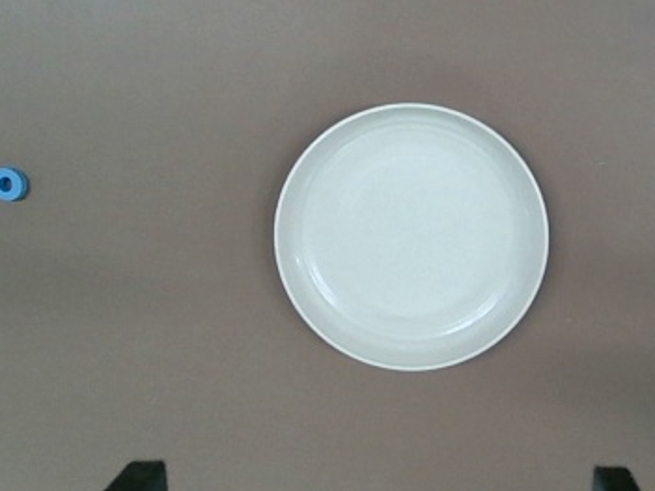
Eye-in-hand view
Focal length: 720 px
- Would the beige plate make it through a 40 cm-wide passage?
1: Yes
2: No
- 1: Yes
- Guess how far the beige plate is from the lens.
1: 27.0 cm
2: 54.3 cm
3: 109.1 cm
- 2: 54.3 cm
